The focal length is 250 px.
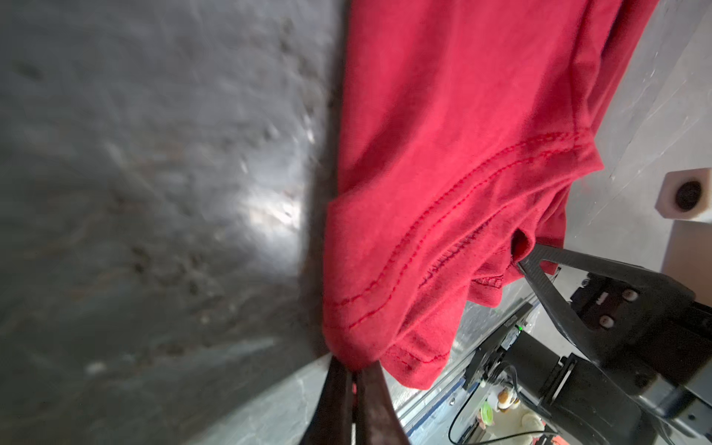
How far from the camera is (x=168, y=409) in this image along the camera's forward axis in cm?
6.2

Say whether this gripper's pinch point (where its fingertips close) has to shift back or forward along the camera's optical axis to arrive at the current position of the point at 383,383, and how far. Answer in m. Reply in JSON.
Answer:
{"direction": "back", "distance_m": 0.023}

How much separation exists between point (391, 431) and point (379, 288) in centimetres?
3.4

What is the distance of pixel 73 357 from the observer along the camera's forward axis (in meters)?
0.04

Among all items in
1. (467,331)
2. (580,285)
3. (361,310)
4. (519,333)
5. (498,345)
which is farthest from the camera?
(519,333)

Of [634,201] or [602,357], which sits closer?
[602,357]

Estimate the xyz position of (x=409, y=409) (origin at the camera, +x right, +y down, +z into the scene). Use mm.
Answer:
(46, 157, 213)

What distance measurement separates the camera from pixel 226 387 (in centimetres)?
7.1

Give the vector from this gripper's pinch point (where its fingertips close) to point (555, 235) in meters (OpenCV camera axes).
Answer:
(0.143, -0.036, 0.083)

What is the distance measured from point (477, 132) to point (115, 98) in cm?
8.0

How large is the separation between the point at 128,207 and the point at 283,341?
0.06 m

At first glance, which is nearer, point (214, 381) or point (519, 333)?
point (214, 381)

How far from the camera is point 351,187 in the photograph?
2.51 inches

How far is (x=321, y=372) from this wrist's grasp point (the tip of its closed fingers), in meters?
0.02

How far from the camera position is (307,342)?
8.6cm

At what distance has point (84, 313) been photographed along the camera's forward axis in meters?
0.04

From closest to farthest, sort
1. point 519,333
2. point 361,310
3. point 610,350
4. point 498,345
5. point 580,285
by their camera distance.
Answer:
point 361,310, point 610,350, point 580,285, point 498,345, point 519,333

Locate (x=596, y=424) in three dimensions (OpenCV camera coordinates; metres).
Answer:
(0.252, 0.207, 0.260)

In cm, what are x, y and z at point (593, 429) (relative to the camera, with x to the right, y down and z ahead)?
(25.0, 21.3, 26.2)

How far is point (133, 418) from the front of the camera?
0.06m

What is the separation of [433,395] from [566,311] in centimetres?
15.6

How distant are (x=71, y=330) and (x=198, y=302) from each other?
0.062 ft

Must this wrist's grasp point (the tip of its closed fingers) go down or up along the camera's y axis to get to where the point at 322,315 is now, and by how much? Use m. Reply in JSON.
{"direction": "up", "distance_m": 0.018}

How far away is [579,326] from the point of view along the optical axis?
0.16 metres

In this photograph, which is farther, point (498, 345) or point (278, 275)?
point (498, 345)

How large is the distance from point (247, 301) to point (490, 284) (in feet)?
0.52

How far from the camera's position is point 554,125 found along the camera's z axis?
9.1cm
